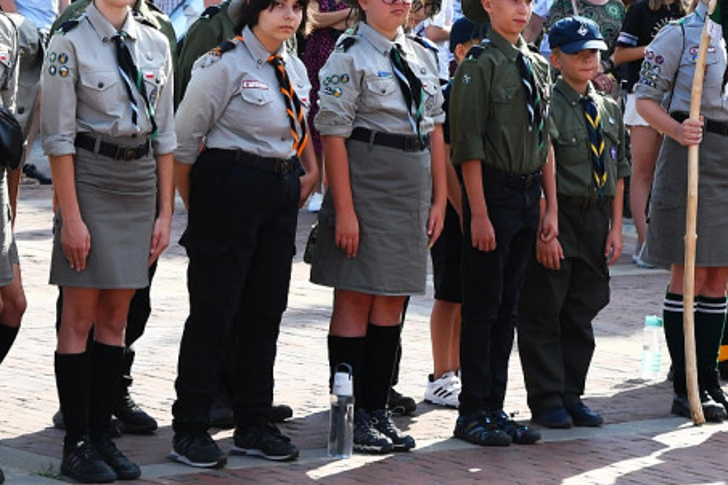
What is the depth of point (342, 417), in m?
8.086
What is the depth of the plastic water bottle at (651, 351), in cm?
996.9
